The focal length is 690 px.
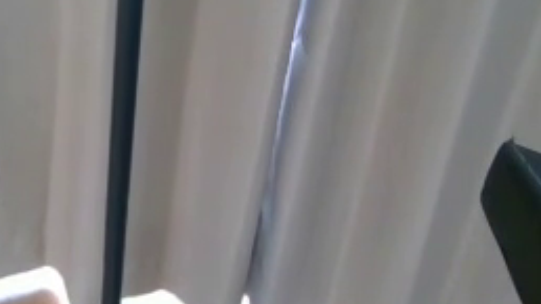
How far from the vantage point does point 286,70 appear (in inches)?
32.54

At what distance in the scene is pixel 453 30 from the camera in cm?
80.7

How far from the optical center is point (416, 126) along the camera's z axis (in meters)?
0.88

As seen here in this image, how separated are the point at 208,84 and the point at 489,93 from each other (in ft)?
1.09

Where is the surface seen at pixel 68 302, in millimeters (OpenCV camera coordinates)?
(-317, 234, 1040)

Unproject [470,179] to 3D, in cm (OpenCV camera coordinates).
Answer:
(24.9, 3.5, 91.5)

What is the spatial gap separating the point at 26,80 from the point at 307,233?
0.43m

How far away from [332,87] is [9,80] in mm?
410

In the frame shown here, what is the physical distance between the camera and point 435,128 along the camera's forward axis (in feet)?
2.84

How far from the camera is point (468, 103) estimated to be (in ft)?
2.76

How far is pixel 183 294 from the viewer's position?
1051 millimetres

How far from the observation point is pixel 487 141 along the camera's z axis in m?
0.89

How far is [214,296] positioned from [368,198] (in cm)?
26.8

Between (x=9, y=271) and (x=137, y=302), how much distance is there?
209mm

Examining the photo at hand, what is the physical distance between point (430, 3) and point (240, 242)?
38.9 centimetres

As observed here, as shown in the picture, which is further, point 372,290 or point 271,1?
point 372,290

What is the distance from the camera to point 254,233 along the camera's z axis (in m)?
0.95

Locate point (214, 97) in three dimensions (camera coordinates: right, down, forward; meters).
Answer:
(-0.073, -0.069, 0.881)

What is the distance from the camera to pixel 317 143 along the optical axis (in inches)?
34.94
